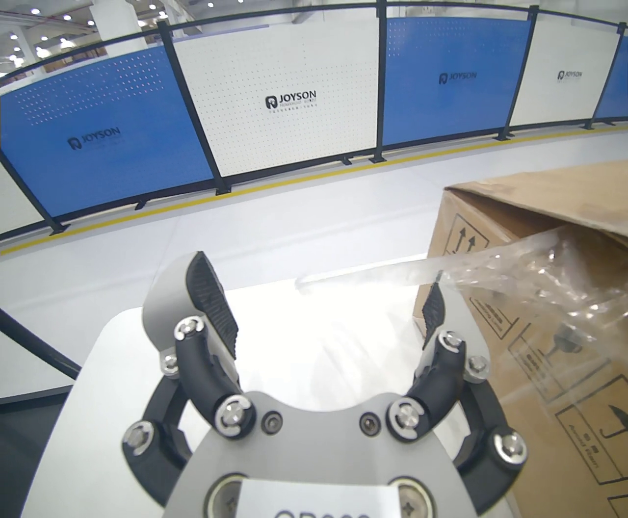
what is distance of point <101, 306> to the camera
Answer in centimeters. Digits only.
114.9
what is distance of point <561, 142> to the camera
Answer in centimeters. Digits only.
222.9
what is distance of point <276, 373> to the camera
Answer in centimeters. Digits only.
24.2
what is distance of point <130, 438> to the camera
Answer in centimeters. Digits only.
6.5
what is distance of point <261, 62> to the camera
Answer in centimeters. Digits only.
158.2
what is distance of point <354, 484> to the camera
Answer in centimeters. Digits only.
5.0
